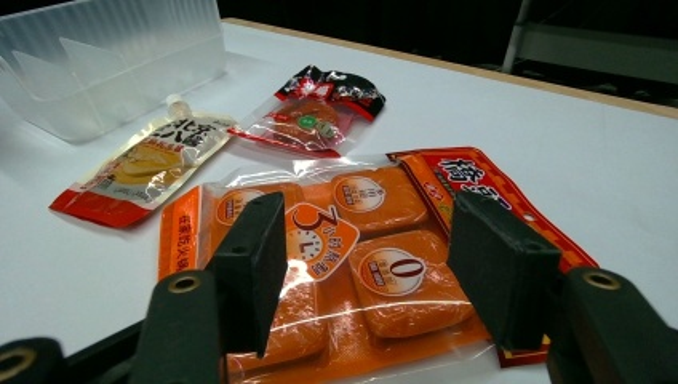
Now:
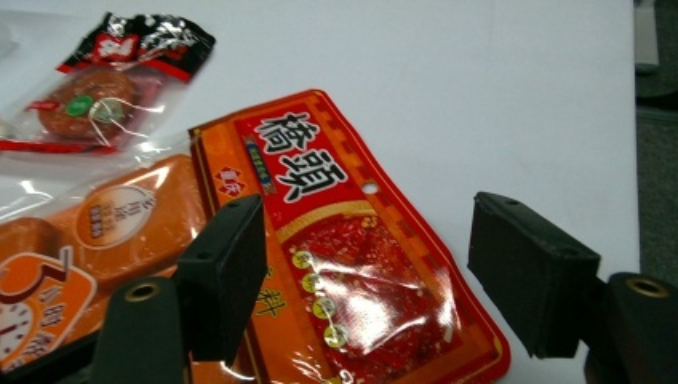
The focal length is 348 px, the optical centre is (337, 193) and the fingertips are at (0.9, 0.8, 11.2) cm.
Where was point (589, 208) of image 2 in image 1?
out of view
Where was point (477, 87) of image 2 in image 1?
[599, 168]
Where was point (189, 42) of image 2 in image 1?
[373, 96]
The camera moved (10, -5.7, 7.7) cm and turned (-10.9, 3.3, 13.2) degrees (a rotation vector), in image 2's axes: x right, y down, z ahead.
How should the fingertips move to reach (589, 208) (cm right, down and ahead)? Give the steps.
Same point in image 1: out of view, so can't triangulate
Depth by eye ≈ 14.8 cm
Right of the camera = (x − centre x) × depth ÷ focal length = (589 − 337) × 14.8 ÷ 348 = 10.7 cm
Down from the camera = (y − centre y) × depth ÷ focal length = (208 − 193) × 14.8 ÷ 348 = 0.6 cm
Offset = (right, down, depth) − fingertips = (10.7, 0.6, 14.8) − (0.9, 0.8, 11.2) = (9.8, -0.2, 3.6) cm
Between the fingers? no
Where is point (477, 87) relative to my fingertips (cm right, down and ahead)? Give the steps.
Same point in image 1: (599, 168)
Lens distortion: small
Without the rotation = (599, 168) rotated by (10.9, -3.3, -13.2) degrees = (560, 44)
Disparity in x = 560 − 477 = 83 px
Pixels from centre = 560 − 337 = 223 px
Depth = (focal length × move right − pixels from centre × move ahead) ÷ disparity = (348 × 10 − 223 × 7.7) ÷ 83 = (3480 − 1717.1) ÷ 83 = 1762.9 ÷ 83 = 21.2 cm
Right of the camera = (x − centre x) × depth ÷ focal length = (477 − 337) × 21.2 ÷ 348 = 8.5 cm
Down from the camera = (y − centre y) × depth ÷ focal length = (87 − 193) × 21.2 ÷ 348 = -6.5 cm
Offset = (right, down, depth) − fingertips = (8.5, -6.5, 21.2) − (0.9, 0.8, 11.2) = (7.6, -7.3, 10.0) cm
Between the fingers? no
